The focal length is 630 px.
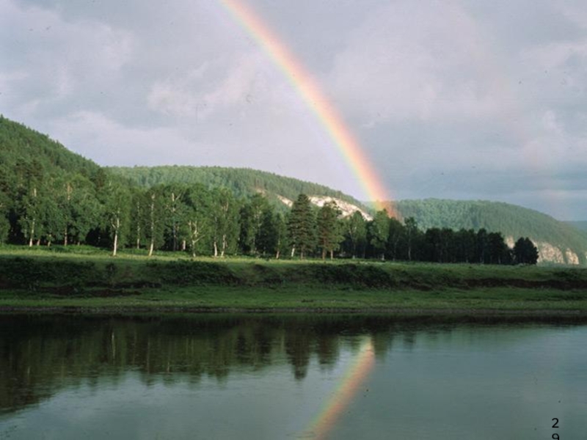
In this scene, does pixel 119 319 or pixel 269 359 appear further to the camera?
pixel 119 319

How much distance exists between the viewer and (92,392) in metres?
27.9

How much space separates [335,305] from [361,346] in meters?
24.8

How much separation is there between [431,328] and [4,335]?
111 ft

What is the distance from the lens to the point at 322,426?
2309cm

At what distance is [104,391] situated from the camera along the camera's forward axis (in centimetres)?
2825

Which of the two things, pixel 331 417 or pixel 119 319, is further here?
pixel 119 319

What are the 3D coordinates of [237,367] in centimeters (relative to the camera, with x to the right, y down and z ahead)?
(-310, 813, 3478)

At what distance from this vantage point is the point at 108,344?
136 ft

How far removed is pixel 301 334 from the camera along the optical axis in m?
48.2

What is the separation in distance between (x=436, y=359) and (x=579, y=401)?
1121 centimetres

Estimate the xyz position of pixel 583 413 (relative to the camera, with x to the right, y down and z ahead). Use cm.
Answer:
(1203, 805, 2609)

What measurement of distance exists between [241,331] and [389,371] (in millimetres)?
17118

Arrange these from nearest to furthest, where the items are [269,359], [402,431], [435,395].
[402,431], [435,395], [269,359]

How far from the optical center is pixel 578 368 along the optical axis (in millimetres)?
36531

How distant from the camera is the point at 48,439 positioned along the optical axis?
20875 mm

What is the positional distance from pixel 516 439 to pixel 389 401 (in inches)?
257

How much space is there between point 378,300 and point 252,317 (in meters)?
19.9

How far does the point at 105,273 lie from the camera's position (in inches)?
2918

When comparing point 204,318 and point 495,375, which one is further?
point 204,318

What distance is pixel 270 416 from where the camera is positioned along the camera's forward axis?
80.3ft

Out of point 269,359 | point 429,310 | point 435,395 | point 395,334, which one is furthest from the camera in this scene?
point 429,310

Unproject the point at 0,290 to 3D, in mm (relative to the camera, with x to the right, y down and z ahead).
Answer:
(-31146, 7446, 66875)
